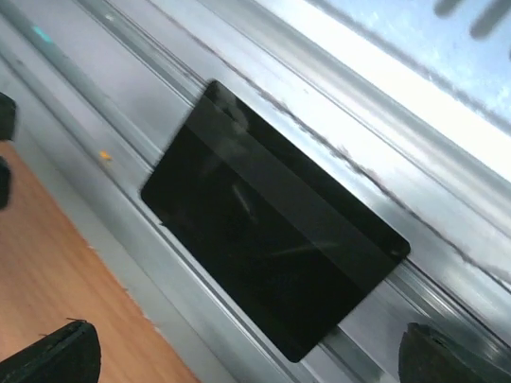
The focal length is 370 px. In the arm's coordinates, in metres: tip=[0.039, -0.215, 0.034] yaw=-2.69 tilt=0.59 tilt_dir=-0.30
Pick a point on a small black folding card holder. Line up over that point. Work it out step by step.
Small black folding card holder: at (284, 238)
Going straight down, the gripper lands at: (289, 311)
Error right in the image ≈ -0.002 m
Error up in the image ≈ 0.024 m
Image right, in the arm's axes = (cos(yaw), sin(yaw)) = (cos(-2.69), sin(-2.69)) = (-0.900, -0.436)
Image up, in the arm's axes = (-sin(yaw), cos(yaw)) = (0.436, -0.900)
Move = error right × image right + error up × image up = -0.002 × (-0.900, -0.436) + 0.024 × (0.436, -0.900) = (0.012, -0.021) m
Target = tip + move = (0.039, -0.215) + (0.012, -0.021) = (0.051, -0.236) m
Distance to move = √(0.012² + (-0.021)²) = 0.024 m
Lined up before the move (within 0.02 m)? 0.024 ≥ 0.02, so no
